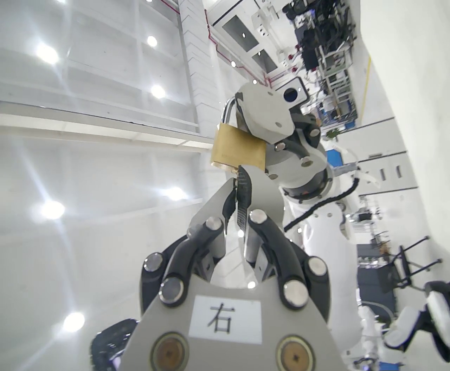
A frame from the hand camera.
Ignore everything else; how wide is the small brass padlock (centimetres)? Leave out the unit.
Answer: 4.6
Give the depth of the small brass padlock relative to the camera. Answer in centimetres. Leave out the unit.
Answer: 13.7
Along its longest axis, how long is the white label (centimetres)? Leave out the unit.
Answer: 2.3
